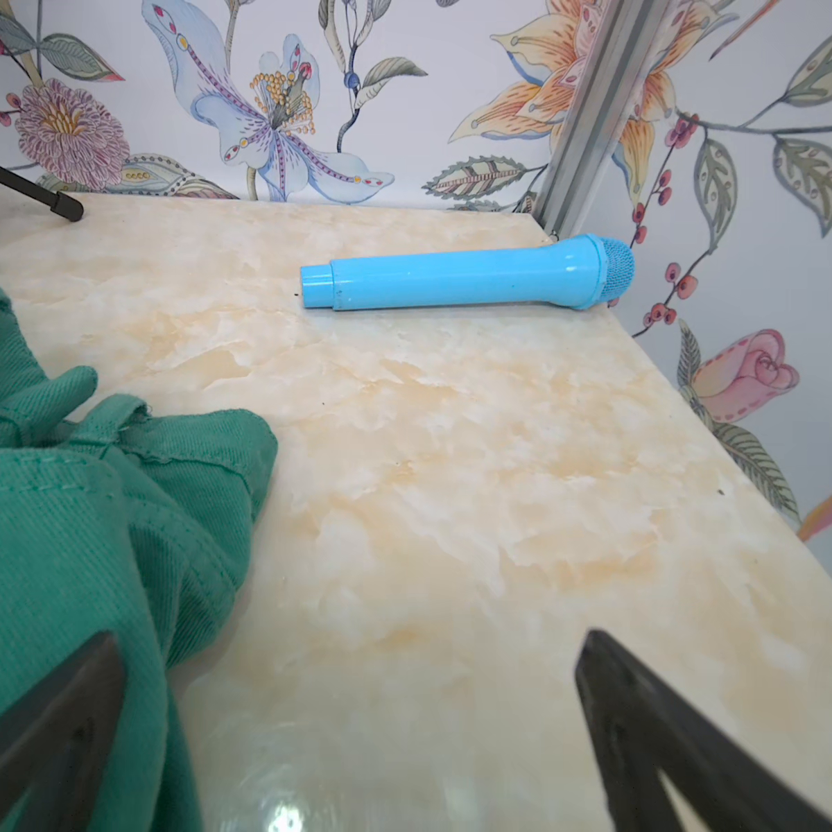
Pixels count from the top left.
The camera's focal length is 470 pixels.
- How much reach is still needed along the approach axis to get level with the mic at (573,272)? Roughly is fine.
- ~26 cm.
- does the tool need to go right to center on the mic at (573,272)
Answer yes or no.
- Yes.
